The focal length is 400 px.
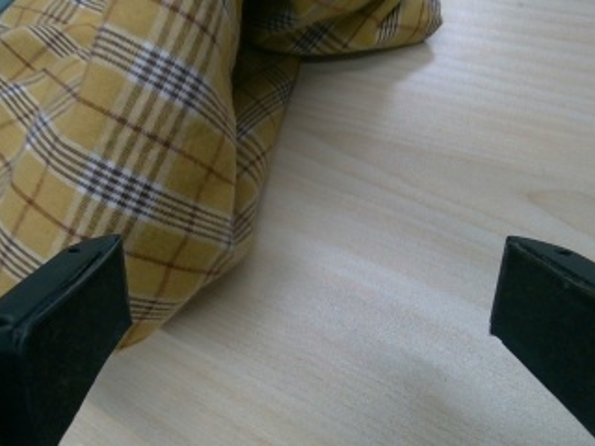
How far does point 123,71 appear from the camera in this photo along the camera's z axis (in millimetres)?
100

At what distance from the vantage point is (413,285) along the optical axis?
0.155m

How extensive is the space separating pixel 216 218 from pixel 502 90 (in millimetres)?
153

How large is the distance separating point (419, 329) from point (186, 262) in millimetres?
86

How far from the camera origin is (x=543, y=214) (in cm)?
16.4

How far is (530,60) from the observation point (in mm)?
202

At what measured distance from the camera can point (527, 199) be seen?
0.551 feet

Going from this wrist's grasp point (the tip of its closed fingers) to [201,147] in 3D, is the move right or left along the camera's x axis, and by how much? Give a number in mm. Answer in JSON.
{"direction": "left", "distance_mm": 29}

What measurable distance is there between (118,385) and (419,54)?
0.679 ft

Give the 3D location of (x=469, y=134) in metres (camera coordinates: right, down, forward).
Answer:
(0.076, -0.039, 0.185)

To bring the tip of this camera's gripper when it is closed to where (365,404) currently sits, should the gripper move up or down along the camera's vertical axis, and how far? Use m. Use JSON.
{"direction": "down", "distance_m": 0.053}

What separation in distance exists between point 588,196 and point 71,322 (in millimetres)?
185

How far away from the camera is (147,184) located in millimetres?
104

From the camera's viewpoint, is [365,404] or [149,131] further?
[365,404]

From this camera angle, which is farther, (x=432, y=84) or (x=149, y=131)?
(x=432, y=84)

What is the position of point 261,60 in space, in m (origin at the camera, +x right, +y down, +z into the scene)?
(-0.018, -0.080, 0.198)

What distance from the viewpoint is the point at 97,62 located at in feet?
0.330

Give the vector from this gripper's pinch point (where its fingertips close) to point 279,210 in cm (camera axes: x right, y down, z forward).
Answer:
(-0.9, -1.4, 6.3)

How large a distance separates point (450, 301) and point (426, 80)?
0.111 metres

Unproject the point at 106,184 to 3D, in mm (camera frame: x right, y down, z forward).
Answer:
(-49, -10, 101)

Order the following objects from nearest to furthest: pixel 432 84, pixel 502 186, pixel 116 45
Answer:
1. pixel 116 45
2. pixel 502 186
3. pixel 432 84

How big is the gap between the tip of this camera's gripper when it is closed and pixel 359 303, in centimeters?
5.1

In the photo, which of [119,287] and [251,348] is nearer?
[119,287]

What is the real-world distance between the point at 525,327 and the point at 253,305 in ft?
0.318

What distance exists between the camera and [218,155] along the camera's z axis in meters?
0.121

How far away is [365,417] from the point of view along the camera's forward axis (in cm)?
13.6

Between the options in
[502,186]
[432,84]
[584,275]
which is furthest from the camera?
[432,84]
